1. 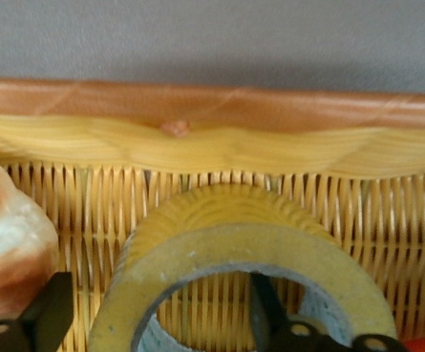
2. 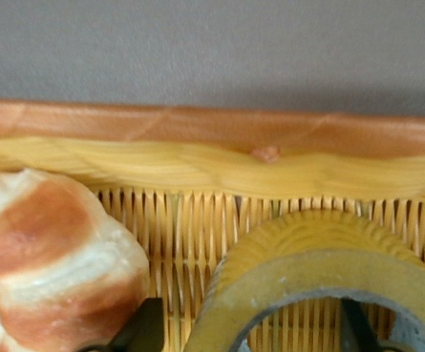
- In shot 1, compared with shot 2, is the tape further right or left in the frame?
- left
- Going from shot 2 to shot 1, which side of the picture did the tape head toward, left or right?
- left
